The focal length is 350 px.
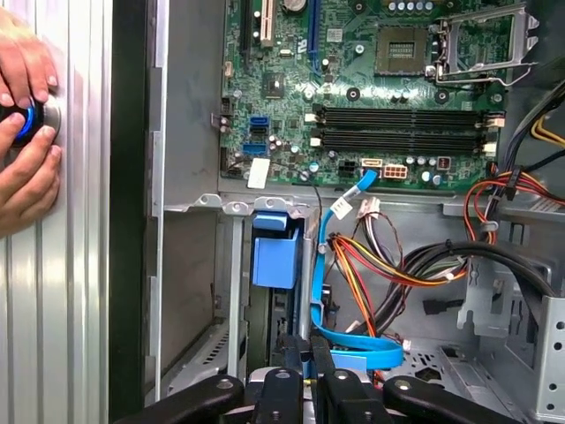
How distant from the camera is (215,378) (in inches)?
4.24

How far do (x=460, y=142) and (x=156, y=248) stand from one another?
0.830 ft

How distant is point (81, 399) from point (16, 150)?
28.5cm

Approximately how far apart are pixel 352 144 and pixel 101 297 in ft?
1.030

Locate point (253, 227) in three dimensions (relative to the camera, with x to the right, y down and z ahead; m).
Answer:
(-0.015, 0.006, 0.187)

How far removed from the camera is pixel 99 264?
38.1cm

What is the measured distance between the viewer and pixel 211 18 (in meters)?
0.292

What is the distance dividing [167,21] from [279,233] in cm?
12.2

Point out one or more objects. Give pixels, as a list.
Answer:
- looped blue flat cable [319, 279]

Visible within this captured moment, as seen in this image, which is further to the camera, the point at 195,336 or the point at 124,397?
the point at 195,336

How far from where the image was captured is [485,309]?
0.861ft

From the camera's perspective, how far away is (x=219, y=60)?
316mm

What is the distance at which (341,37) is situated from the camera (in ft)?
0.997

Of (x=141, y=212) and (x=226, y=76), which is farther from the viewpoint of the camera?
(x=226, y=76)

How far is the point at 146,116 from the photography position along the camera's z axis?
6.89 inches

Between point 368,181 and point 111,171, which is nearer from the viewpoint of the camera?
point 111,171

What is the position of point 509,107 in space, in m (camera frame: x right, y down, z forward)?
(0.195, -0.094, 0.296)

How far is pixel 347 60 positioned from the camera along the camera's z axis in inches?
12.01
